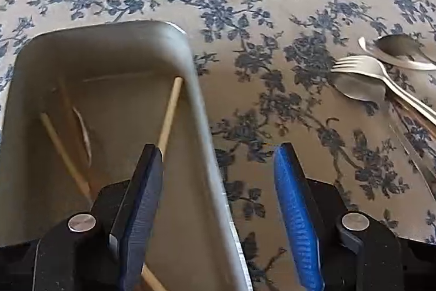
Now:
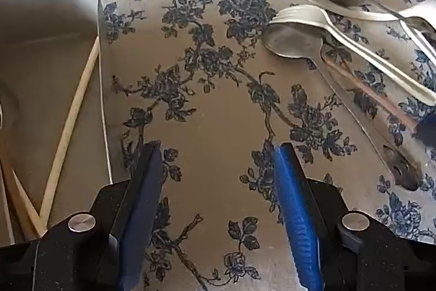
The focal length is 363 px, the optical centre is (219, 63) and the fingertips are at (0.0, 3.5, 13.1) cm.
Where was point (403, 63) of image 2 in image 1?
out of view
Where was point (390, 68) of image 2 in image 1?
[433, 115]
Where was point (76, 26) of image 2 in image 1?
[155, 65]
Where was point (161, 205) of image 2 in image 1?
[248, 238]
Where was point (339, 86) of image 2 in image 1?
[395, 130]
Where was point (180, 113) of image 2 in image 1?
[260, 155]
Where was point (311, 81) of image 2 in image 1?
[370, 126]
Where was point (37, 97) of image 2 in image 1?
[117, 135]
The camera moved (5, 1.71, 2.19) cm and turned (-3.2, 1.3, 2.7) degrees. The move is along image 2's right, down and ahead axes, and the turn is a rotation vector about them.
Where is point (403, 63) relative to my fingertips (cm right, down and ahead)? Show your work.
In image 1: out of view, so can't triangulate
Estimated depth ≈ 26.5 cm
Right of the camera ≈ 14.8 cm
Down from the camera ≈ 0.0 cm
Offset = (right, down, depth) − fingertips = (14.8, 0.0, 26.5) − (0.0, 3.5, 13.1) = (14.8, -3.5, 13.4) cm
Between the fingers? no
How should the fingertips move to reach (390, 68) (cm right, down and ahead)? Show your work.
In image 1: (433, 115)
Lens distortion: too large to triangulate
Estimated depth ≈ 25.2 cm
Right of the camera ≈ 12.9 cm
Down from the camera ≈ 0.4 cm
Offset = (right, down, depth) − fingertips = (12.9, 0.4, 25.2) − (0.0, 3.5, 13.1) = (12.9, -3.1, 12.1) cm
Between the fingers? no
